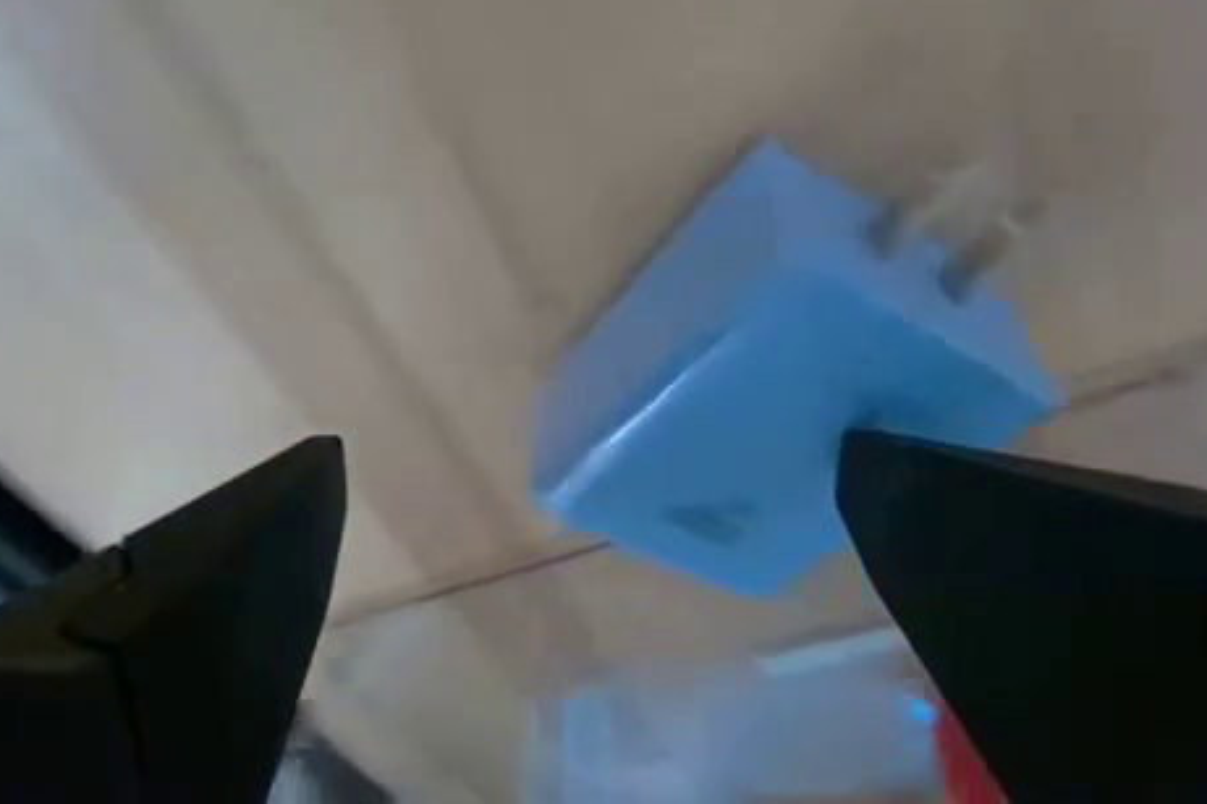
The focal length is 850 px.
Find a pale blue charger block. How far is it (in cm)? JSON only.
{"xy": [778, 336], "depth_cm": 10.2}
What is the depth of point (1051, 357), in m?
0.138
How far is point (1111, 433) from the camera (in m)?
0.148
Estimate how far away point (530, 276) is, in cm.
13.2
